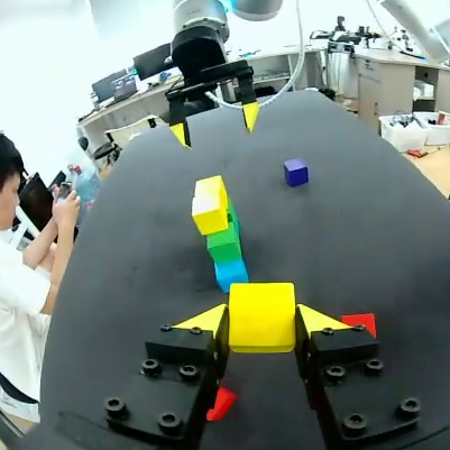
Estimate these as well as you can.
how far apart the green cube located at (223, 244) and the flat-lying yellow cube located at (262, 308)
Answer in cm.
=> Just about 13.7 centimetres.
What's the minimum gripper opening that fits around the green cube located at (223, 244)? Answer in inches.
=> roughly 1.3 inches
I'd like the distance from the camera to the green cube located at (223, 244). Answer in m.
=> 0.235 metres from the camera.
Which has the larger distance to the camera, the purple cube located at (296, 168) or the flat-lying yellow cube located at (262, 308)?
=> The purple cube.
